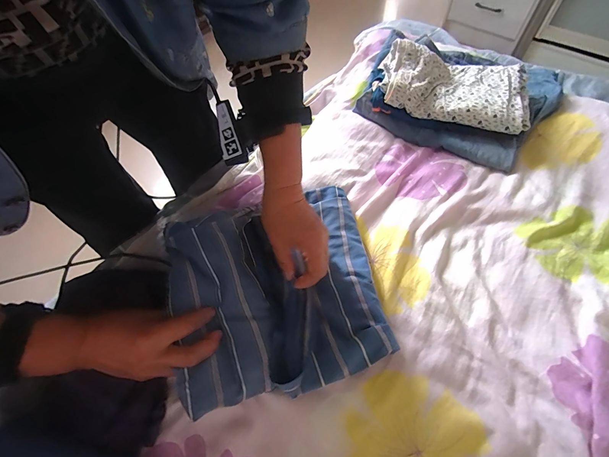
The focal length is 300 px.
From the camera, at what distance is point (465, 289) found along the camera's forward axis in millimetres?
420

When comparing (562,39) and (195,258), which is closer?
(195,258)

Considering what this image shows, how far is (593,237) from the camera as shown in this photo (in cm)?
45.7

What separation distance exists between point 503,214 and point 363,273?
10.80 inches

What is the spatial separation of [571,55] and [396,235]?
5.480ft

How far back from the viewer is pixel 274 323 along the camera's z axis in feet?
1.232

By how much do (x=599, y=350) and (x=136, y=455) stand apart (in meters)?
0.553

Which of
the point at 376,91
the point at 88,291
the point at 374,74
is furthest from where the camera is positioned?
the point at 374,74

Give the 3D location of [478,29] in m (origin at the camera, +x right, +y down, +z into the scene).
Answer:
(0.934, -1.067, 1.602)

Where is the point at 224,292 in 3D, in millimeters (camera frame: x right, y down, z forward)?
(-102, 81, 380)

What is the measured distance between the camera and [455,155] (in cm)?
56.1

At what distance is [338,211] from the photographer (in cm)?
45.4

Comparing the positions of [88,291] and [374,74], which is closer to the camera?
[88,291]

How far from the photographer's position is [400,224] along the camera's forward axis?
0.479 metres

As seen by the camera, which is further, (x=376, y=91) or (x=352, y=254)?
(x=376, y=91)

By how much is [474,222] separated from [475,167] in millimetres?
127

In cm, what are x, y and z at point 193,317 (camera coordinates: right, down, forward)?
(-12.6, 10.2, 34.2)

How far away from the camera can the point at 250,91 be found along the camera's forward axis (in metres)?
0.326

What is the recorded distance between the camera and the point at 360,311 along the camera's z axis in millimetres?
386

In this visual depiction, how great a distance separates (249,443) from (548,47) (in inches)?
79.49

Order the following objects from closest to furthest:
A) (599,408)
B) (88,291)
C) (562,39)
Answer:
1. (599,408)
2. (88,291)
3. (562,39)

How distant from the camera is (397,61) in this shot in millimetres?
579

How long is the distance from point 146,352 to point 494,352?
0.408 metres
